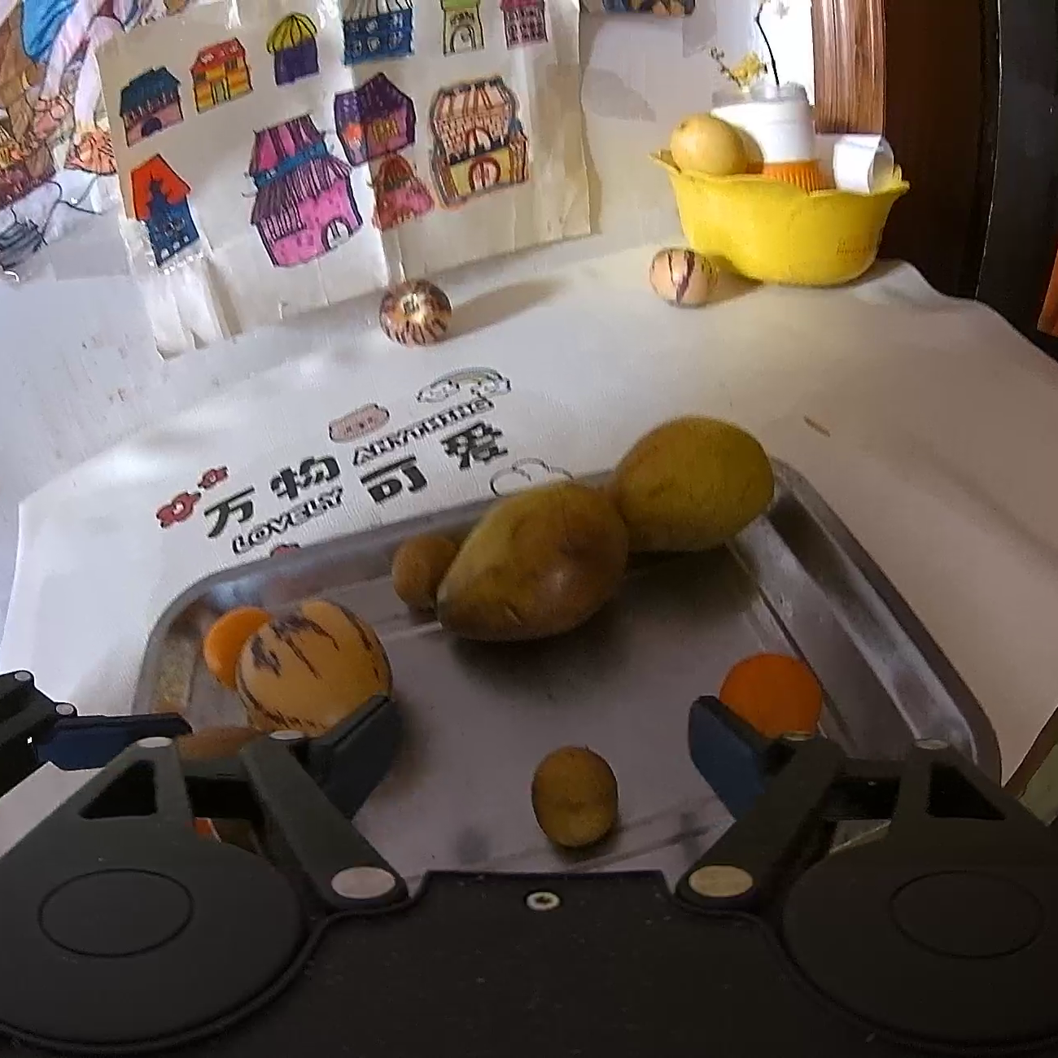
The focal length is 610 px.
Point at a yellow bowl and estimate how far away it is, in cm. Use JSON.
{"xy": [769, 229], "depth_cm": 37.2}
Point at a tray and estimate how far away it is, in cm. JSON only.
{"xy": [796, 585], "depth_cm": 23.2}
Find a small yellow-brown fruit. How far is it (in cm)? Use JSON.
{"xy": [574, 788], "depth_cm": 16.2}
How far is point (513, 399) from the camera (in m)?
0.352
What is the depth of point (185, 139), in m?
0.284
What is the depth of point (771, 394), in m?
0.328
